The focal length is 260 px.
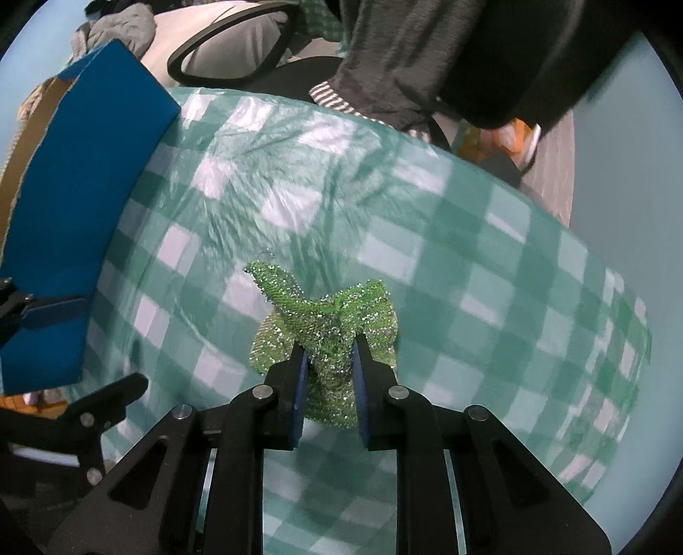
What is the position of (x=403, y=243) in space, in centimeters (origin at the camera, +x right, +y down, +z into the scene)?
(4.4, -2.0, 15.4)

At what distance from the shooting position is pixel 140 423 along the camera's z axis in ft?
0.515

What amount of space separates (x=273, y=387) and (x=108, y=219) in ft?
0.711

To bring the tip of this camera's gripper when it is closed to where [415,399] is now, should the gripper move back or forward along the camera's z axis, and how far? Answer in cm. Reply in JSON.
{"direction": "back", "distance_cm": 5.9}

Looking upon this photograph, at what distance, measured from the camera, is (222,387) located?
0.155 metres

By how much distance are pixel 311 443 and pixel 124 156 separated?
26.5 centimetres

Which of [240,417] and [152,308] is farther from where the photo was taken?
[152,308]

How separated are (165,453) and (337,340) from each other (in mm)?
86

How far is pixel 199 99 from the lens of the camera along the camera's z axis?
0.609 feet

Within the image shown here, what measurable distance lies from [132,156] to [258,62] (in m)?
1.015

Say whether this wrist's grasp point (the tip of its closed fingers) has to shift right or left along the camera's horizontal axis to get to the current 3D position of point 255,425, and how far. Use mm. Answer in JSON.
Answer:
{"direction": "left", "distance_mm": 22}

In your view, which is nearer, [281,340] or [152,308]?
[281,340]

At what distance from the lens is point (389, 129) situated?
0.162m

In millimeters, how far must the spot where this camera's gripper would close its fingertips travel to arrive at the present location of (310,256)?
58

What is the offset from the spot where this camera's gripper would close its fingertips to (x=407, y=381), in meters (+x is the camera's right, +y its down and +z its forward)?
(0.045, 0.027, 0.015)

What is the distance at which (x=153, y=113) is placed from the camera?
0.523 feet

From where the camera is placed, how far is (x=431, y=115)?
13.92 inches

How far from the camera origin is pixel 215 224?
0.549 ft

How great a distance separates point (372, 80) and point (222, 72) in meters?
0.710

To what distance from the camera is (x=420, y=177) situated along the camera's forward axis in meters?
0.157

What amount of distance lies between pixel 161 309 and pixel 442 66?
17.26 inches

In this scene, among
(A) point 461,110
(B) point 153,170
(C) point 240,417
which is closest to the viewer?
(C) point 240,417

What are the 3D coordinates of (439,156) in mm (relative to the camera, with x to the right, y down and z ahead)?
(75, -82, 157)

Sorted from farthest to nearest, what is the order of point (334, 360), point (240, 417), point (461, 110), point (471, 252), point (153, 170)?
point (461, 110)
point (153, 170)
point (471, 252)
point (334, 360)
point (240, 417)

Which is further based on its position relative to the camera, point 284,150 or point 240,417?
point 284,150

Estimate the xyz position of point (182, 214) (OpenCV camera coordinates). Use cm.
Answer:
(-11.1, -4.6, 17.1)

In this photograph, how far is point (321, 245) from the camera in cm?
15.9
